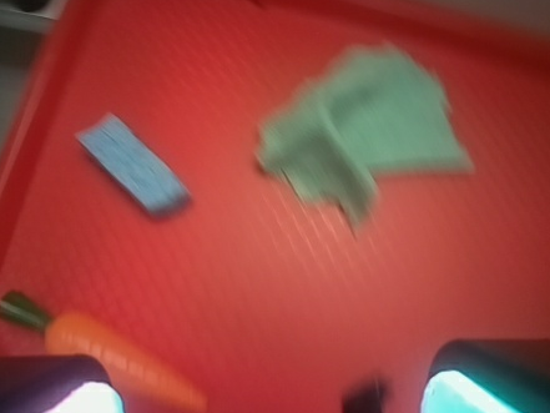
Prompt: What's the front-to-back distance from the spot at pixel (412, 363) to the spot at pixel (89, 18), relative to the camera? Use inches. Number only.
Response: 1.7

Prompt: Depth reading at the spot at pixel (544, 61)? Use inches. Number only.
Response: 10.6

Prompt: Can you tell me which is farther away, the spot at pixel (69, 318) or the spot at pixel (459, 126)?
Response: spot at pixel (459, 126)

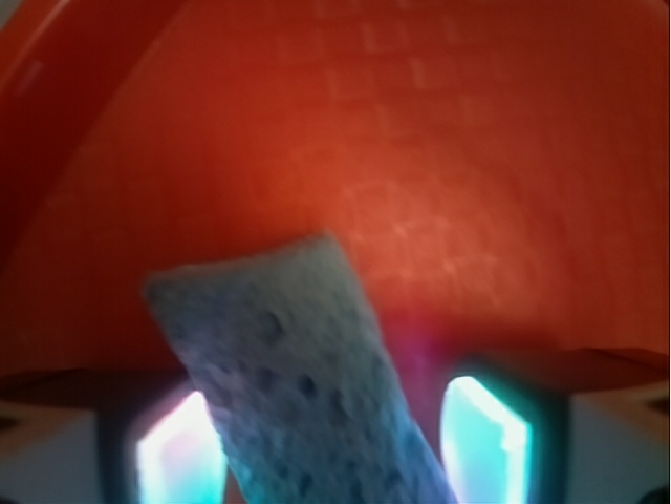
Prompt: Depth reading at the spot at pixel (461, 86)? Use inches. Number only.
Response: 3.0

